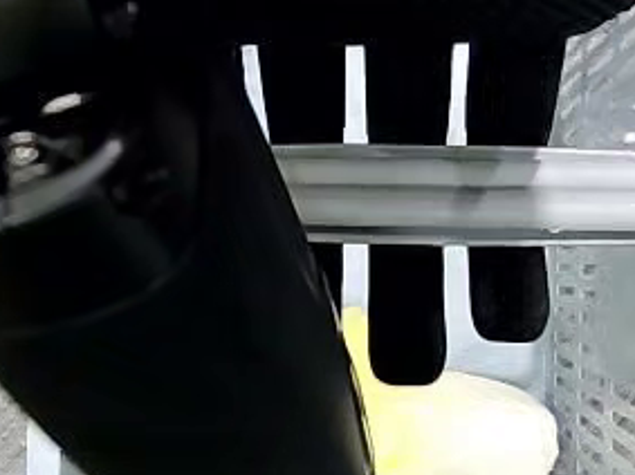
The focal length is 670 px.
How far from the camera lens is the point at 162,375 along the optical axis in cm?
6.7

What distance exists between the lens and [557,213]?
0.336ft

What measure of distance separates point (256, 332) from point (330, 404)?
2.1cm

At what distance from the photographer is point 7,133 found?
57mm

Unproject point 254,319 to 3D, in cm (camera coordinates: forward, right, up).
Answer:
(6.8, -0.6, -0.8)

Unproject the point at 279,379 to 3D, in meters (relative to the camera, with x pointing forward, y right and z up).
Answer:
(0.075, -0.004, -0.016)

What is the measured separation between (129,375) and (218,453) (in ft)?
0.058

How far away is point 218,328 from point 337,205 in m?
0.042

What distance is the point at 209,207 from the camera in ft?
0.199

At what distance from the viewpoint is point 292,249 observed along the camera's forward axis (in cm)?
7.3

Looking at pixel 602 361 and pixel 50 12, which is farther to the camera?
pixel 602 361

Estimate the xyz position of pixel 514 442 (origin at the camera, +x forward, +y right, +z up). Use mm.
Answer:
(391, 118, -123)

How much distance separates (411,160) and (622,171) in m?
0.041

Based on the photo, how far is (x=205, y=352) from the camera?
6.7 cm

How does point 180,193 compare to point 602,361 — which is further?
point 602,361

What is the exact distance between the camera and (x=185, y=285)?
0.201 feet

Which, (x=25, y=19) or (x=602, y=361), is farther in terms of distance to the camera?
(x=602, y=361)

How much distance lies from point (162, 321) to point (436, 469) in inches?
14.25

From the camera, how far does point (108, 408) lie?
2.70 inches

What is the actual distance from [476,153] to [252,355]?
51 millimetres

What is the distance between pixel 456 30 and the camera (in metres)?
0.079
